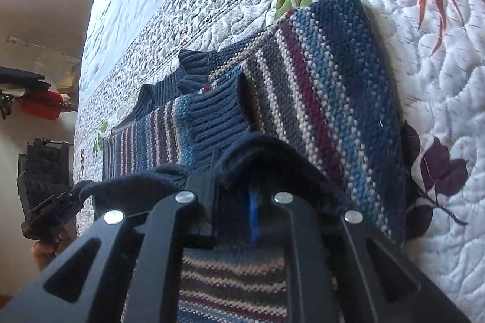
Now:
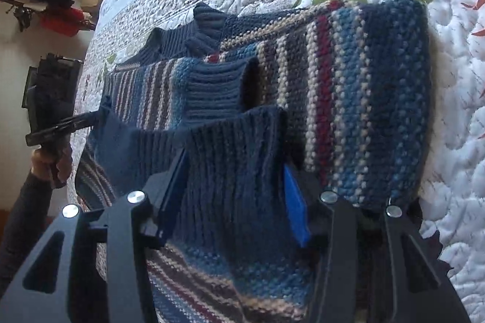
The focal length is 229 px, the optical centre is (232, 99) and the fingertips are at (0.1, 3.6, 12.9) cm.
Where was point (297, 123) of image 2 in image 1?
[286, 104]
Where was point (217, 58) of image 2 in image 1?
[209, 87]
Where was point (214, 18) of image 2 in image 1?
[198, 58]
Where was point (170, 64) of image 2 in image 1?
[169, 105]
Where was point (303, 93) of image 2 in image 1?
[285, 79]
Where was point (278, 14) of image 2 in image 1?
[251, 37]
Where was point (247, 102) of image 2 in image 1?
[245, 106]
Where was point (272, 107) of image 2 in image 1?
[265, 104]
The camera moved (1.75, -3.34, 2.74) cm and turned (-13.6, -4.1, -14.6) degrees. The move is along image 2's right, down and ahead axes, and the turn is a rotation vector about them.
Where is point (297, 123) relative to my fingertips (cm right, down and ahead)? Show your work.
In image 1: (286, 104)
Lens distortion: small
With the camera's turn undone = (286, 104) rotated by (13.6, 4.1, 14.6) degrees = (308, 65)
Disparity in y = 65 − 123 = -58 px
Pixels from centre = 65 − 99 = -34 px
Depth = (focal length × move down − pixels from centre × move ahead) / disparity = (229 × (-3.34) − (-34) × 2.74) / (-58) = (-764.86 − (-93.16)) / (-58) = -671.7 / (-58) = 11.6 cm
Right of the camera = (x − centre x) × depth / focal length = (297 − 232) × 11.6 / 229 = 3.3 cm
Down from the camera = (y − centre y) × depth / focal length = (123 − 99) × 11.6 / 229 = 1.2 cm
Offset = (right, down, depth) − fingertips = (3.3, 1.2, 11.6) − (0.1, 3.6, 12.9) = (3.2, -2.4, -1.3) cm
Would the fingertips close on that exact spot? no
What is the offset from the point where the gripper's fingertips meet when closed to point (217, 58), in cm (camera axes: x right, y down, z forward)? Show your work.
In image 1: (209, 87)
Lens distortion: small
With the camera's turn undone = (209, 87) rotated by (13.6, 4.1, 14.6) degrees = (236, 28)
Disparity in y = 28 − 58 = -30 px
Pixels from centre = 28 − 99 = -71 px
Depth = (focal length × move down − pixels from centre × move ahead) / disparity = (229 × (-3.34) − (-71) × 2.74) / (-30) = (-764.86 − (-194.54)) / (-30) = -570.32 / (-30) = 19.0 cm
Right of the camera = (x − centre x) × depth / focal length = (217 − 232) × 19.0 / 229 = -1.2 cm
Down from the camera = (y − centre y) × depth / focal length = (58 − 99) × 19.0 / 229 = -3.4 cm
Offset = (right, down, depth) − fingertips = (-1.2, -3.4, 19.0) − (0.1, 3.6, 12.9) = (-1.3, -7.0, 6.1) cm
Would the fingertips close on that exact spot? no
